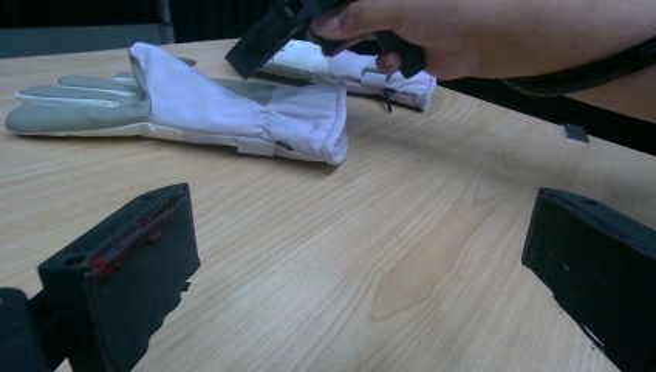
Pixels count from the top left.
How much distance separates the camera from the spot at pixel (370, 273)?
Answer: 17.1 centimeters
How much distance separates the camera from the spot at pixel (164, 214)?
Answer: 7.3 centimeters
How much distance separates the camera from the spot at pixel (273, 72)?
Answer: 39.1 centimeters
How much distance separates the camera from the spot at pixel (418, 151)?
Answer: 29.2 centimeters
